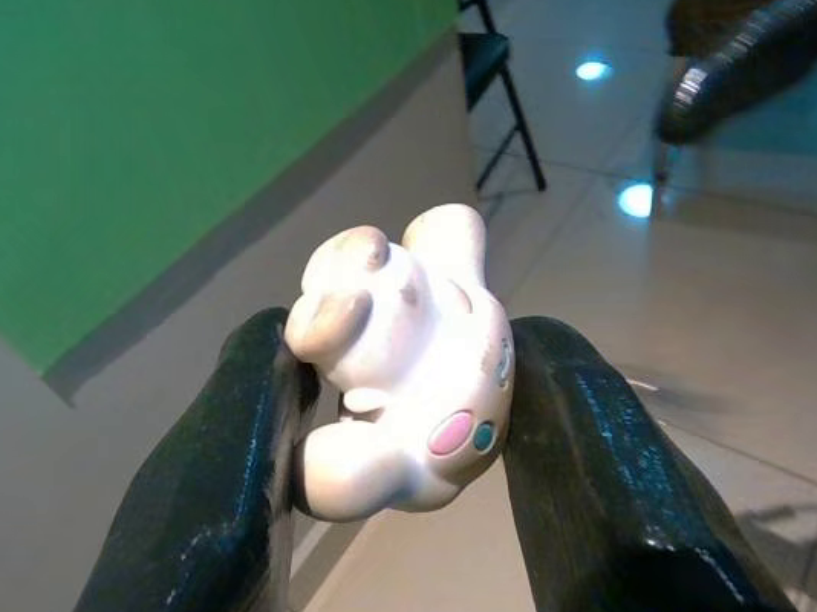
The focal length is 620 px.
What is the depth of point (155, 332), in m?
0.55
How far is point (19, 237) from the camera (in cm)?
42.0
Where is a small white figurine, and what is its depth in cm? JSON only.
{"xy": [404, 366], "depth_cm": 8.1}
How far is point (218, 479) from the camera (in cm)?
6.2
